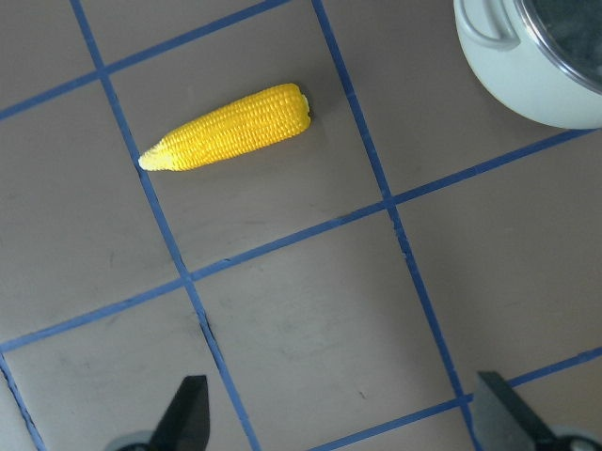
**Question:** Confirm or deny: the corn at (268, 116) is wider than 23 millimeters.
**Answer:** yes

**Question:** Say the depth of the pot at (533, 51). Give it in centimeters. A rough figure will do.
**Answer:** roughly 33 centimeters

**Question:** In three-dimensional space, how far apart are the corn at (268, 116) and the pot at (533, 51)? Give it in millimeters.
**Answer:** roughly 228 millimeters

